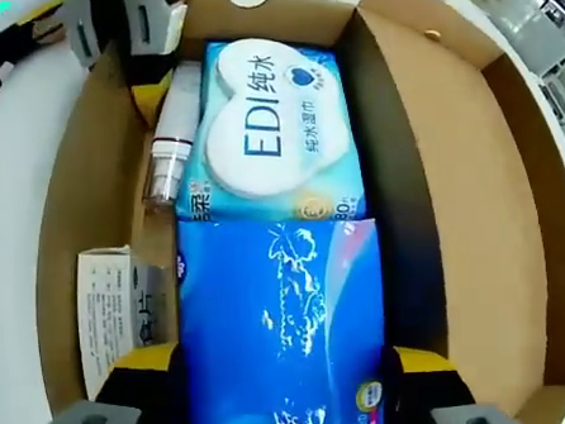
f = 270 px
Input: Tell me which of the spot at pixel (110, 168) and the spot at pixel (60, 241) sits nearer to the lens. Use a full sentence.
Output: Of the spot at pixel (110, 168) and the spot at pixel (60, 241), nearest the camera position is the spot at pixel (60, 241).
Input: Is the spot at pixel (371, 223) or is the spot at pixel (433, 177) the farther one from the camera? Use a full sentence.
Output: Depth comparison of the spot at pixel (371, 223) and the spot at pixel (433, 177): the farther is the spot at pixel (371, 223).
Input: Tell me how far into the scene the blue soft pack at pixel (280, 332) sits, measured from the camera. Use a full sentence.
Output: The blue soft pack at pixel (280, 332) appears at a camera distance of 10.5 centimetres.
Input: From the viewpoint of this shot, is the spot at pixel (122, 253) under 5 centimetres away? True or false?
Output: false
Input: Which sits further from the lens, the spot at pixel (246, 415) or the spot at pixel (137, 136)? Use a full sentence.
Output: Checking the spot at pixel (137, 136) against the spot at pixel (246, 415), the farther from the camera turns out to be the spot at pixel (137, 136).
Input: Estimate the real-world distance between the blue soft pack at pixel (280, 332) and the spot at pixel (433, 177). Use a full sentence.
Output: The distance from the blue soft pack at pixel (280, 332) to the spot at pixel (433, 177) is 9.5 centimetres.
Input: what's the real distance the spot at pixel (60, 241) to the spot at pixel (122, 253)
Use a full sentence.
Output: The spot at pixel (60, 241) and the spot at pixel (122, 253) sit about 3.1 centimetres from each other.
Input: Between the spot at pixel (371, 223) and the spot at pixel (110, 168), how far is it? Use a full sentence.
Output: Measured point to point, the spot at pixel (110, 168) and the spot at pixel (371, 223) are 15.0 centimetres apart.
